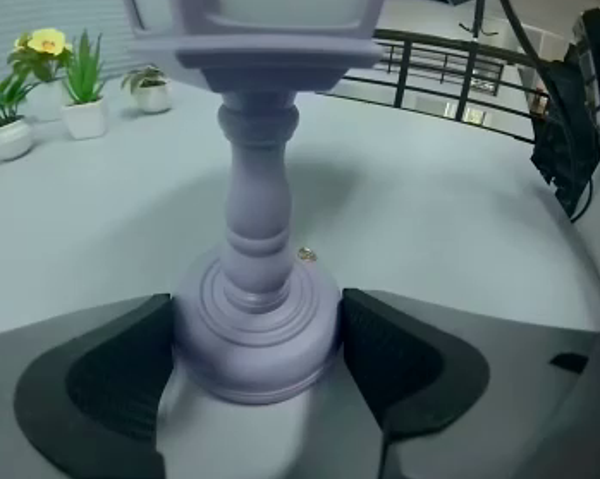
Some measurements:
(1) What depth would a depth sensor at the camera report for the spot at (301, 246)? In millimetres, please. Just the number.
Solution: 161
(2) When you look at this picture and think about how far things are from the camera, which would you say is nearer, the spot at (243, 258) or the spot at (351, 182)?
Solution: spot at (243, 258)
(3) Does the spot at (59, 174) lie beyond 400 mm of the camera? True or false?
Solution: False.
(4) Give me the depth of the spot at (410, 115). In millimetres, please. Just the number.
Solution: 414
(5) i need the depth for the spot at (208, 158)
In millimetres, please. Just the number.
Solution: 232
